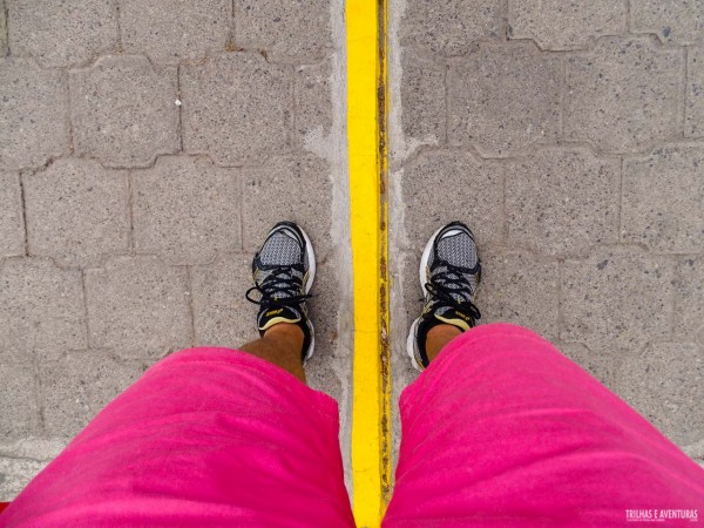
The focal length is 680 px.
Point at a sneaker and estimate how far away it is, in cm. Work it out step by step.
Pixel: (446, 286)
Opposite edges: (421, 370), (464, 224)
Span in pixels = √((464 - 421)² + (370 - 224)²) = 152 px
Physical span ≈ 29.0 cm
Depth = focal length · physical span / span in pixels = 680 · 29.0 / 152 = 129.7 cm
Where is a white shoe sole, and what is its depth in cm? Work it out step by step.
Pixel: (422, 283)
Opposite edges: (413, 366), (440, 228)
Span in pixels = √((440 - 413)² + (366 - 228)²) = 141 px
Physical span ≈ 27.5 cm
Depth = focal length · physical span / span in pixels = 680 · 27.5 / 141 = 132.6 cm
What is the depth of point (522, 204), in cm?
132.0
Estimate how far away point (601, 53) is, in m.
1.290
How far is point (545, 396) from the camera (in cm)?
88.9
